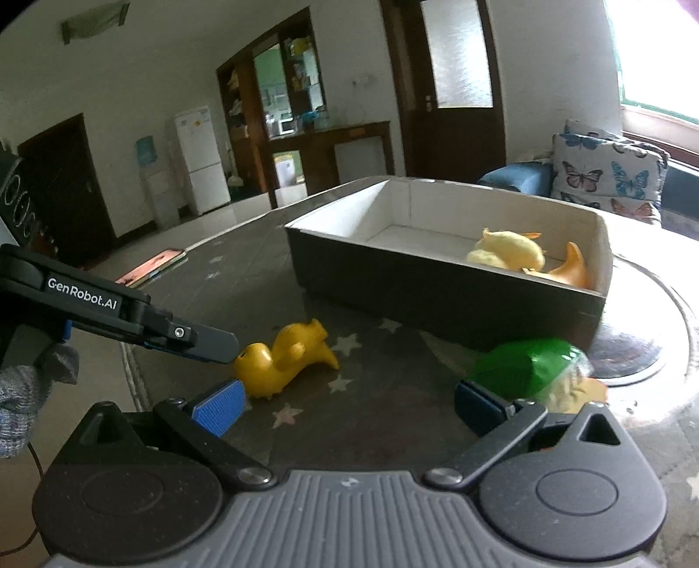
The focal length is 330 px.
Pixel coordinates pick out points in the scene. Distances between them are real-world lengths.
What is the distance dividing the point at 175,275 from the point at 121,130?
4420mm

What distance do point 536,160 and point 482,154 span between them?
0.709 m

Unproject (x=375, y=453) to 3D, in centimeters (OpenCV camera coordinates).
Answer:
(1.5, 8.9, 17.8)

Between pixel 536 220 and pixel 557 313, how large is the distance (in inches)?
7.65

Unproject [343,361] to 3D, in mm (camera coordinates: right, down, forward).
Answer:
(-5, 46, 251)

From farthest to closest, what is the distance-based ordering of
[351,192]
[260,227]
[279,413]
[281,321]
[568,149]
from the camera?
[568,149]
[351,192]
[260,227]
[281,321]
[279,413]

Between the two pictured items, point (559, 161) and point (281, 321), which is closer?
point (281, 321)

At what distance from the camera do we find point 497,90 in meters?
1.597

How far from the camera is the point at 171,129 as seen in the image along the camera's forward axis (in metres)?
3.438

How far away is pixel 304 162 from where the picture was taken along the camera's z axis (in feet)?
10.027

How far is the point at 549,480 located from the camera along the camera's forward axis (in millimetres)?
48

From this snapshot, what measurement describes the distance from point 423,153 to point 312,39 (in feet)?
5.256

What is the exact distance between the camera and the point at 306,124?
8.633ft

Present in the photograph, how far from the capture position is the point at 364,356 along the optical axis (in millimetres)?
253

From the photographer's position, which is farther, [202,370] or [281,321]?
[281,321]

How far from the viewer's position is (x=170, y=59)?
120.08 inches

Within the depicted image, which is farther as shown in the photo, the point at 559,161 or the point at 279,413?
the point at 559,161

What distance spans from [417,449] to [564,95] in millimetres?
2105

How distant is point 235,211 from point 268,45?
2.176m

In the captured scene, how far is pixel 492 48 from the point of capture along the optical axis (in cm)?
143.9

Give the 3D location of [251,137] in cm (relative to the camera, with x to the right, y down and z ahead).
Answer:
(-135.4, -226.9, 393.3)

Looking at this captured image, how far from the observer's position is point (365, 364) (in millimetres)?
245

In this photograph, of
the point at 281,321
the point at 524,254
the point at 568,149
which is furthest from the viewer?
the point at 568,149
